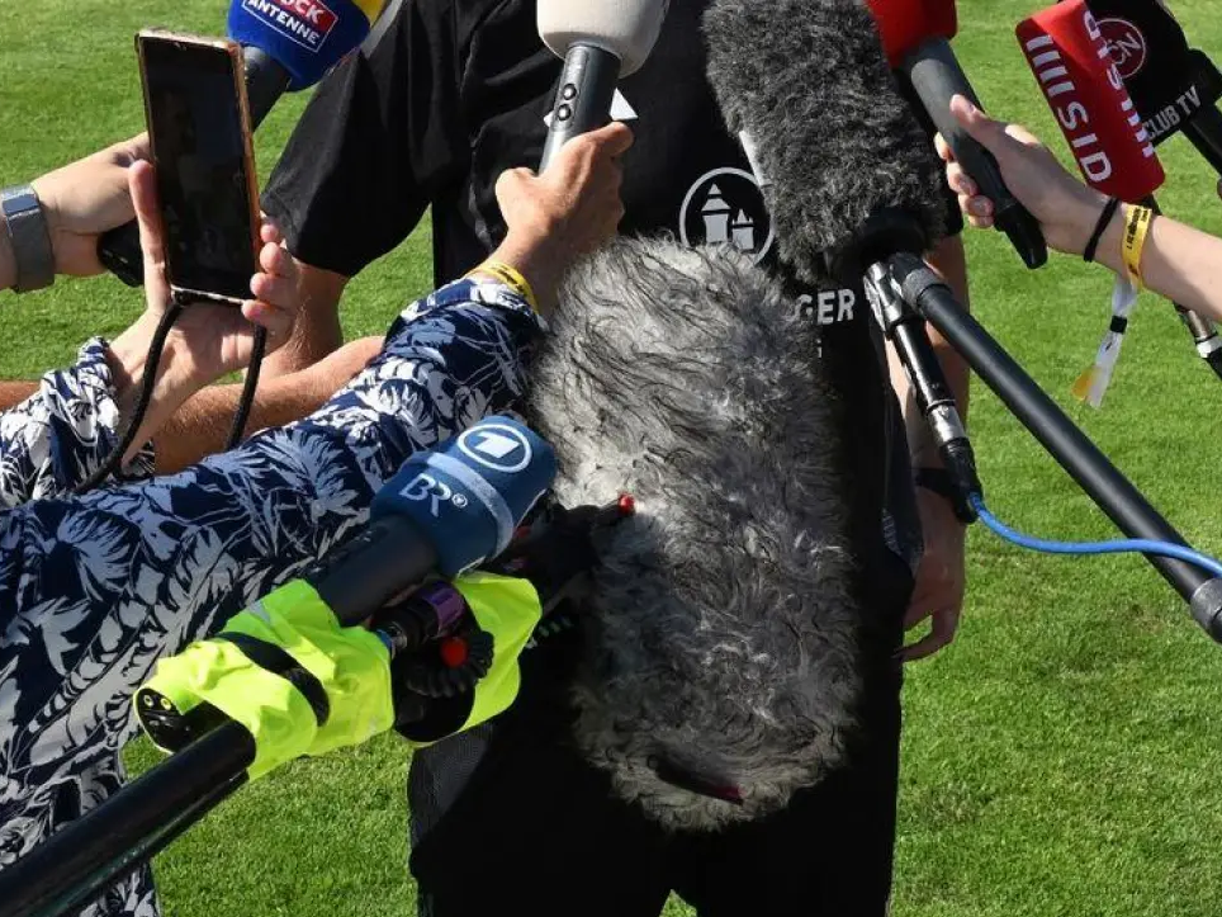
The width of the smartphone at (x=202, y=162) is 0.06m.
The width of the blue microphone at (x=441, y=516) is 0.07m.
The width of the fluffy boom microphone cover at (x=705, y=533) is 0.15m.
The smartphone at (x=202, y=162) lies at a distance from the fluffy boom microphone cover at (x=705, y=533) of about 0.40m.
The depth of the fluffy boom microphone cover at (x=705, y=533) is 1.66m.
Out of the blue microphone at (x=441, y=516) and the black athletic shorts at (x=614, y=877), the one further from the camera is the black athletic shorts.
From one end to the other, the smartphone at (x=202, y=162) is roughly 0.17m.
The real-world distance between the blue microphone at (x=441, y=516) and the black athletic shorts at (x=614, y=877) is approximately 0.75m.
